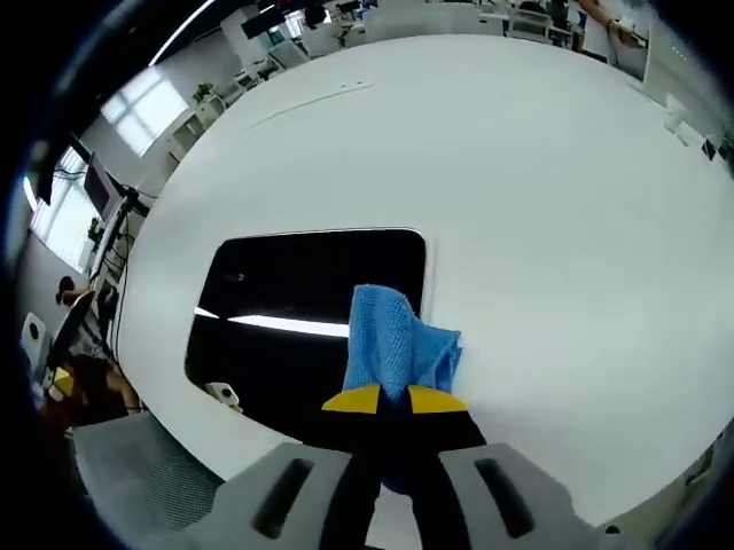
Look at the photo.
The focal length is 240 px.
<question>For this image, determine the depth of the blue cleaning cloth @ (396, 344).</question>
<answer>10.7 centimetres</answer>
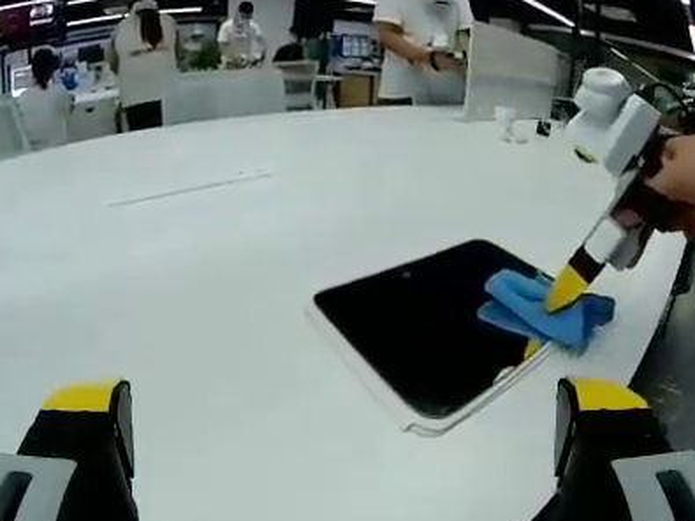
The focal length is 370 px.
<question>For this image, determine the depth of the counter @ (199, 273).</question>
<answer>36.9 centimetres</answer>
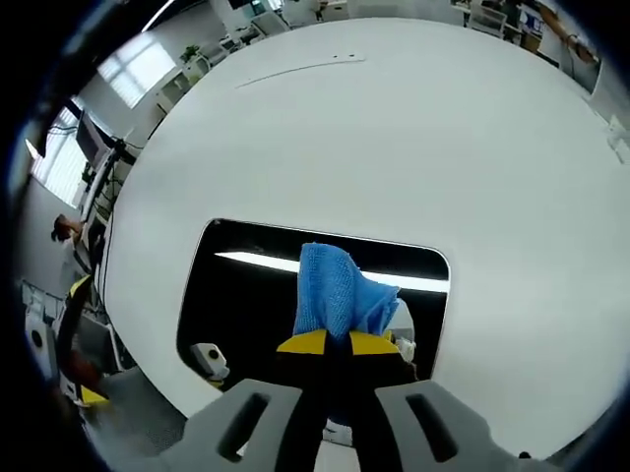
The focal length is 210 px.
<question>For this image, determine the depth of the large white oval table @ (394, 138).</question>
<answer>18.4 centimetres</answer>
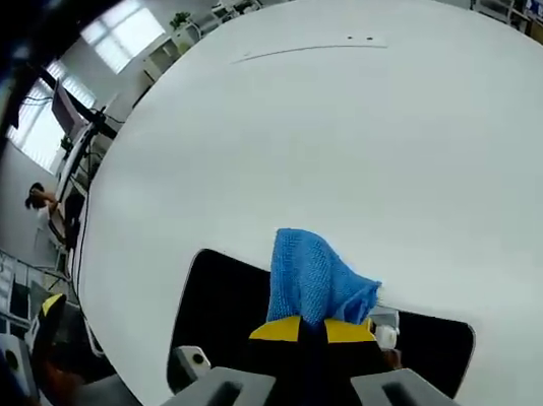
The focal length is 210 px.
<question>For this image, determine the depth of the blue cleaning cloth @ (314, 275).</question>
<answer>10.7 centimetres</answer>
